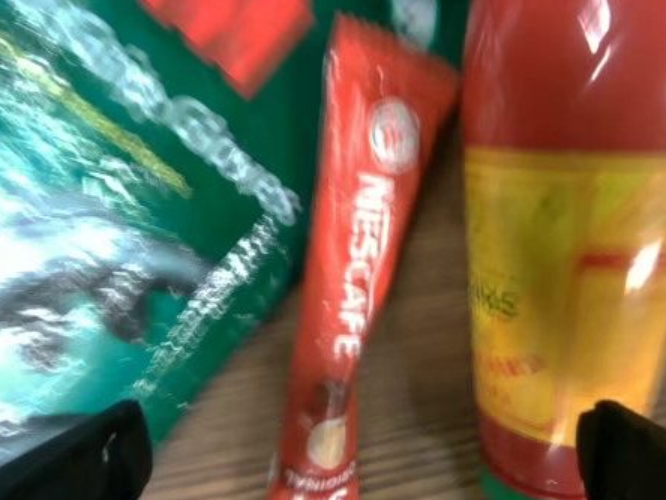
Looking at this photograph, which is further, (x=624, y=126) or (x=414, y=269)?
(x=414, y=269)

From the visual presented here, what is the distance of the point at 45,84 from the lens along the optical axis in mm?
119

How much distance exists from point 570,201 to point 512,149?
1.7 cm

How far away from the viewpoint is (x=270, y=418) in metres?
0.15

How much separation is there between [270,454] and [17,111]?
11.4 centimetres

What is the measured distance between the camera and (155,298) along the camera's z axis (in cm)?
13.2

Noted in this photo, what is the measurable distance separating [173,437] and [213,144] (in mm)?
86

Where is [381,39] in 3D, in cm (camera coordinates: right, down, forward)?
(1.3, -5.7, 13.2)

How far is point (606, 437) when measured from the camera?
85 mm

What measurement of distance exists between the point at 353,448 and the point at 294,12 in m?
0.12

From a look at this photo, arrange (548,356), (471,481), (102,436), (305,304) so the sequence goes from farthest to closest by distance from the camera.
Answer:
(471,481) → (305,304) → (548,356) → (102,436)

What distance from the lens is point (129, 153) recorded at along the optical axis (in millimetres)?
124

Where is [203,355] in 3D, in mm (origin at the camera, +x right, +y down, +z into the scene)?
(-36, 30, 139)

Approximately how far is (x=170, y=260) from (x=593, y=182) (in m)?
0.10

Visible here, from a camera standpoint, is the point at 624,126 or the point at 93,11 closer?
the point at 624,126

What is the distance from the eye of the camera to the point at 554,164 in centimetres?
9.8

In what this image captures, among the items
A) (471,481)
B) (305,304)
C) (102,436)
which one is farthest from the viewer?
(471,481)

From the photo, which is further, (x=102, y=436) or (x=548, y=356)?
(x=548, y=356)

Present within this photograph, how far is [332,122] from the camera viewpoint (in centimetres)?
12.2

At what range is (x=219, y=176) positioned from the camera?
13.0 cm

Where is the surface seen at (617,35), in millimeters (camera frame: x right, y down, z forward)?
(54, -41, 89)

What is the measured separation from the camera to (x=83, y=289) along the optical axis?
0.13 m
